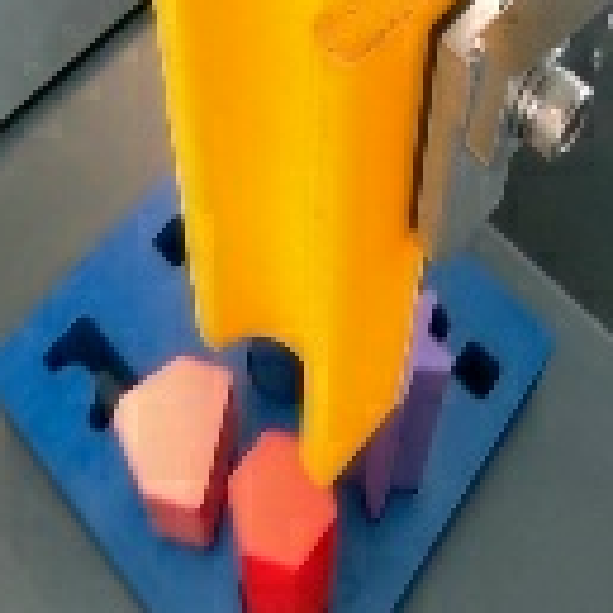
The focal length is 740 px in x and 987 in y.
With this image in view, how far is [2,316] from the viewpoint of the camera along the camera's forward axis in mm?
478

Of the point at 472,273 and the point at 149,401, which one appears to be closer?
the point at 149,401

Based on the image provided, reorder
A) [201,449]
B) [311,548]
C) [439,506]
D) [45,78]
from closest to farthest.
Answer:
[311,548] < [201,449] < [439,506] < [45,78]

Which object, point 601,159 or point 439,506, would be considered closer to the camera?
point 439,506

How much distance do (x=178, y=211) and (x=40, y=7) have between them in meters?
0.193

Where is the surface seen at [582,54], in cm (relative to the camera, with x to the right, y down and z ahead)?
(16.0, -11.0, 42.1)

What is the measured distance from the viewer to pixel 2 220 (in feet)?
1.662

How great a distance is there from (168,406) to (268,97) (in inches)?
8.61

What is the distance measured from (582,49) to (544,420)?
0.549 ft

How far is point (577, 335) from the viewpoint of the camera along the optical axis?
476 millimetres

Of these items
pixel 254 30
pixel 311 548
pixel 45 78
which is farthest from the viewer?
pixel 45 78

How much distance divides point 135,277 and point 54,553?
0.124 metres

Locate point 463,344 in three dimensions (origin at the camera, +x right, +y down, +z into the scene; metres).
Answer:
(0.088, 0.016, 0.417)

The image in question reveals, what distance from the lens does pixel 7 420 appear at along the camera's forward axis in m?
0.450

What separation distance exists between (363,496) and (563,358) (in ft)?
0.557

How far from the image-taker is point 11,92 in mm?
532

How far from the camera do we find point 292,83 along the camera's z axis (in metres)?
0.140

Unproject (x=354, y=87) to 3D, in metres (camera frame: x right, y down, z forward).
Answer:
(0.007, -0.025, 0.112)

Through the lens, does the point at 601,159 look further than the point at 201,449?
Yes

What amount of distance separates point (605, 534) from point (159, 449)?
0.848 feet

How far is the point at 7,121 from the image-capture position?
0.540 meters

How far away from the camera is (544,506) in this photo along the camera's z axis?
1.420 ft

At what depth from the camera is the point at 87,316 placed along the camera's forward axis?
0.421 meters
